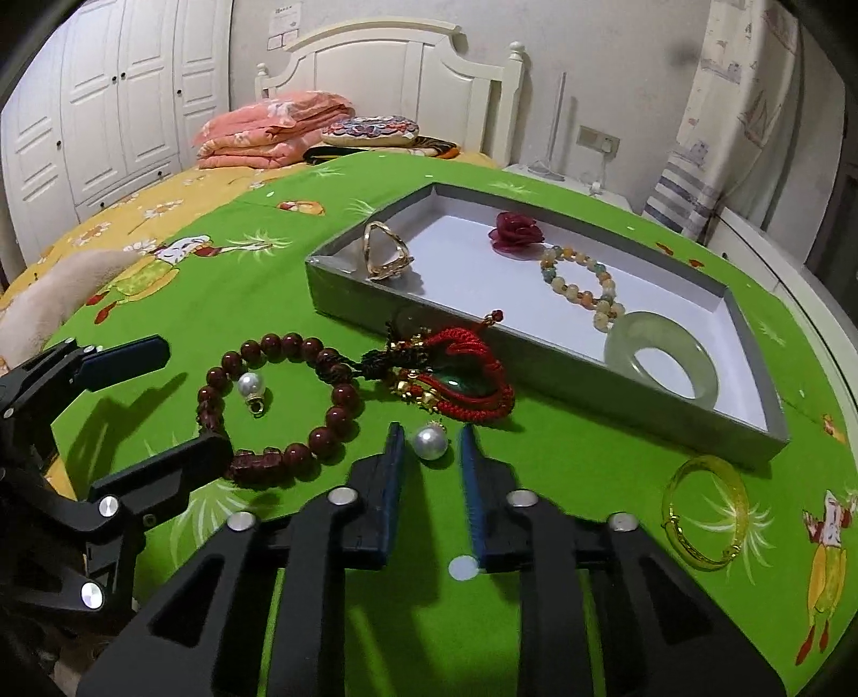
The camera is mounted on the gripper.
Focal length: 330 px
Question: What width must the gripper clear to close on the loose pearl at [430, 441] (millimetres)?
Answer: Roughly 14 mm.

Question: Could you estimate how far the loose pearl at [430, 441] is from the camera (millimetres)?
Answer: Around 121 mm.

